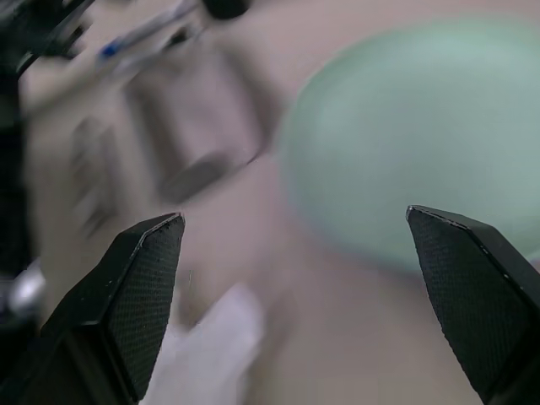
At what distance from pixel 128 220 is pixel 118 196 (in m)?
0.035

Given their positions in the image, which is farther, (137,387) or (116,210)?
(116,210)

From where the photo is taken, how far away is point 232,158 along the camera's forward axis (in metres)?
0.289

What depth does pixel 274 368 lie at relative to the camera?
0.638 feet

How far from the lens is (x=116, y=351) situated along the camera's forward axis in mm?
59

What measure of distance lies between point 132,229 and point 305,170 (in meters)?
0.182

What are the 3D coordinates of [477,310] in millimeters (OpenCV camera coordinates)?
(46, 23, 69)

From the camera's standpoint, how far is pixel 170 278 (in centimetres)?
9.1

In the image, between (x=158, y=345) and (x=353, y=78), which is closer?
(x=158, y=345)

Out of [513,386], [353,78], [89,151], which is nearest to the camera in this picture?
[513,386]

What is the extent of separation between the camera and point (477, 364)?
2.72 inches

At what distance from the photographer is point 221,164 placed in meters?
0.289

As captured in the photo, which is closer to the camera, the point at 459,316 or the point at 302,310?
the point at 459,316

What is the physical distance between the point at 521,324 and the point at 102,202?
31.9 cm

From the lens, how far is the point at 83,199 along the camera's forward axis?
1.046 ft

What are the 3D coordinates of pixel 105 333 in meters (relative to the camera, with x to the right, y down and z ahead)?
(-0.027, 0.022, 0.056)

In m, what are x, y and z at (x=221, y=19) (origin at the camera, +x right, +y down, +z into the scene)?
(-0.047, -0.212, 0.378)

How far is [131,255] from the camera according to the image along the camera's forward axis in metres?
0.068

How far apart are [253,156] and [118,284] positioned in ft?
0.746

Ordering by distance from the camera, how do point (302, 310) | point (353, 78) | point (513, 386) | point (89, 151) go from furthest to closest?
point (89, 151)
point (353, 78)
point (302, 310)
point (513, 386)

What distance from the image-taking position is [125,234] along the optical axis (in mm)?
78

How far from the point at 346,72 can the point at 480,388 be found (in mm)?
260
